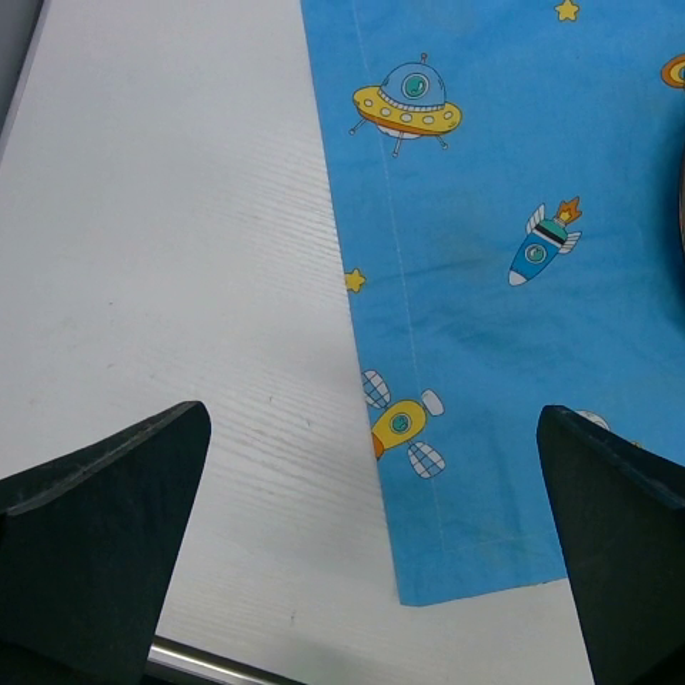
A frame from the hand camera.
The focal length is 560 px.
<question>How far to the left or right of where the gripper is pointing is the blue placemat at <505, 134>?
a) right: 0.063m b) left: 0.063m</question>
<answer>a)</answer>
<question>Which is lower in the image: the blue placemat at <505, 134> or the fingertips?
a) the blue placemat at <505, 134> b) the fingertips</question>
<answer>b)</answer>
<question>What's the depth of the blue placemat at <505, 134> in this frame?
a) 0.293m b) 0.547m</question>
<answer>a)</answer>
